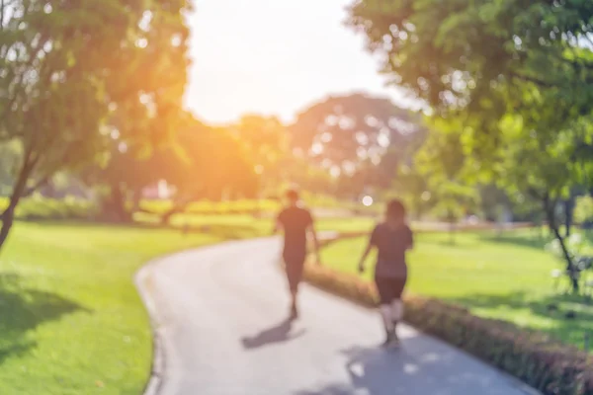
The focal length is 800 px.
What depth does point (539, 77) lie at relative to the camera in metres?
12.1

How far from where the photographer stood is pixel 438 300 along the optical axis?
1384cm

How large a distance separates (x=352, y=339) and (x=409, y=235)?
191cm

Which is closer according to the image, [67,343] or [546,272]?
[67,343]

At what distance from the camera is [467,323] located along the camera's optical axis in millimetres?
11312

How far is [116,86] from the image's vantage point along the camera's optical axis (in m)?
14.8

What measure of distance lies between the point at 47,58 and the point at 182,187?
48516 mm

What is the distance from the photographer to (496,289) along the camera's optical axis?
77.4 feet

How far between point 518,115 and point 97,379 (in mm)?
9507

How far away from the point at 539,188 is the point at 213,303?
11.1m

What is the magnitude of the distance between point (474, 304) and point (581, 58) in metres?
8.84

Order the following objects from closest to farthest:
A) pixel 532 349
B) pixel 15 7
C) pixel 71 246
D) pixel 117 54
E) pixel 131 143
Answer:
pixel 532 349 → pixel 15 7 → pixel 117 54 → pixel 131 143 → pixel 71 246

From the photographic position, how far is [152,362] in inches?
395

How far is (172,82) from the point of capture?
17.5 m

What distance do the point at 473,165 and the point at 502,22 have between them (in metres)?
10.4

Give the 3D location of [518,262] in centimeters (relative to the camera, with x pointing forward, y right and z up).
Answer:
(3781, 1049, -306)

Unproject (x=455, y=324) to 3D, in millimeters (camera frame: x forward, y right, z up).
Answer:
(11734, 2327, -1863)

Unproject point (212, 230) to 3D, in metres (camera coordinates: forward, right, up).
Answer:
(56.12, -5.86, -2.32)

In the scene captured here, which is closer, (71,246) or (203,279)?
(203,279)

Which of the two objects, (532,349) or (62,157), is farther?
(62,157)

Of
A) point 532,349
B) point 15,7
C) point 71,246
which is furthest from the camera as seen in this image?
point 71,246

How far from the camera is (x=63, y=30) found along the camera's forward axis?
1160cm

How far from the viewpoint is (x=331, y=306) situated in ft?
53.5
